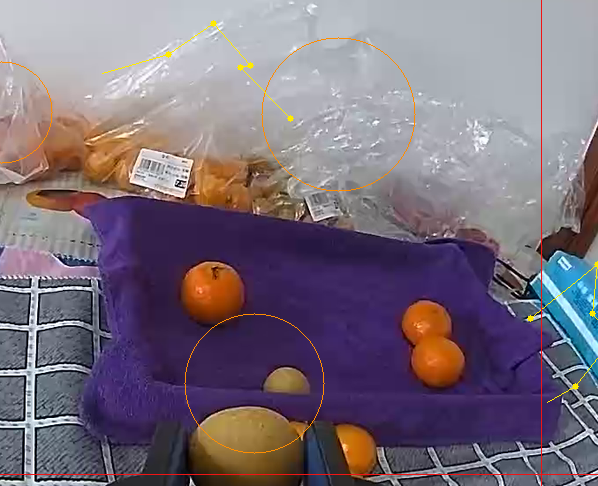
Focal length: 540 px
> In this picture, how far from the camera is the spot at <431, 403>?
It's 12.7 in away.
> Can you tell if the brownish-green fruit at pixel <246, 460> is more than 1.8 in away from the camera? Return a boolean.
true
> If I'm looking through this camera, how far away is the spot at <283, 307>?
It's 16.1 in away.
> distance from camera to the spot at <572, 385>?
17.9 in from the camera.
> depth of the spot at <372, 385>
Depth: 14.4 in.
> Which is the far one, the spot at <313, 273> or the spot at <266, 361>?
the spot at <313, 273>
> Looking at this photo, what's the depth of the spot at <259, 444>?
Its depth is about 4.2 in.
